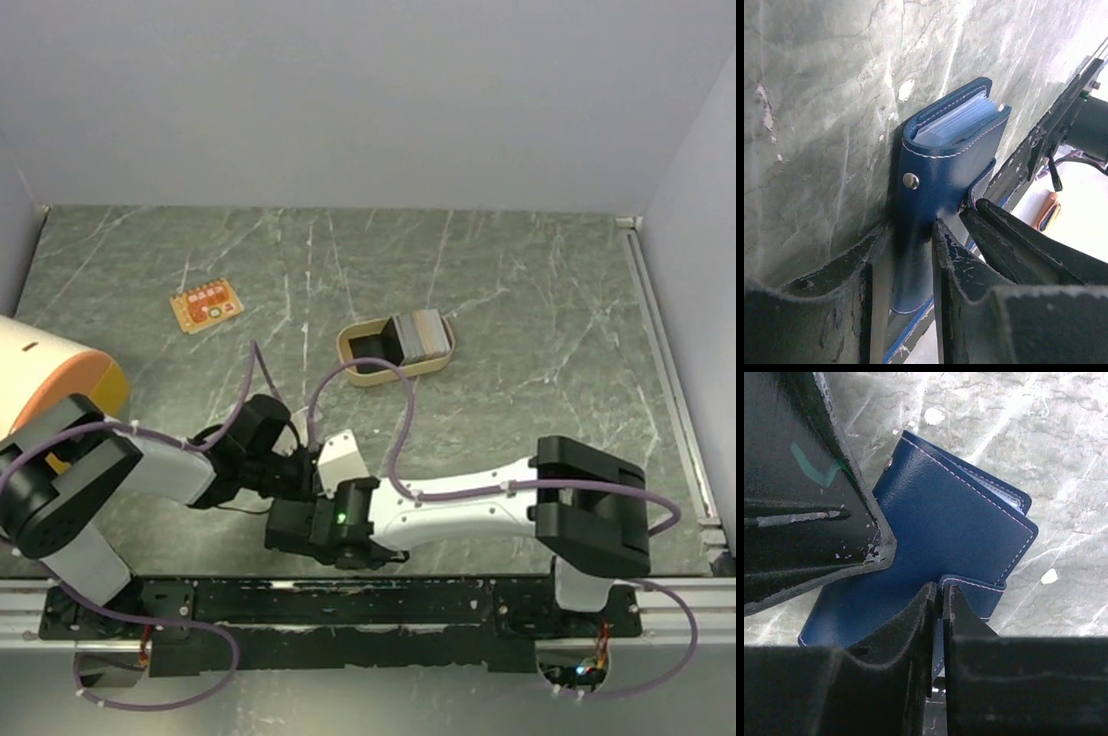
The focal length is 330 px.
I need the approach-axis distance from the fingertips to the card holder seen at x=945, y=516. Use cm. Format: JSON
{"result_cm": 2.5}

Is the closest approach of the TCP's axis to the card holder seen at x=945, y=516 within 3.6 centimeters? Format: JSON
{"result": true}

